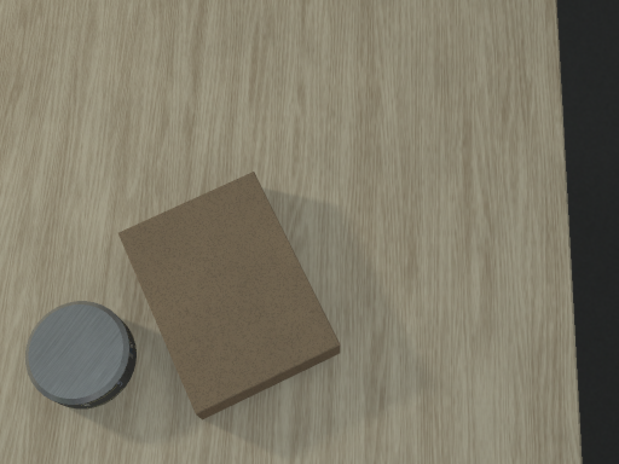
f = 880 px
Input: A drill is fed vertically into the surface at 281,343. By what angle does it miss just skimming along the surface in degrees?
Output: approximately 90 deg
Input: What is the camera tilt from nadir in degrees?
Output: approximately 19 deg
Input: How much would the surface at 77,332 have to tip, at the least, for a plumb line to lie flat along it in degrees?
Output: approximately 90 deg
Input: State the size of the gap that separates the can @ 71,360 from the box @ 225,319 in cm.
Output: approximately 2.5 centimetres
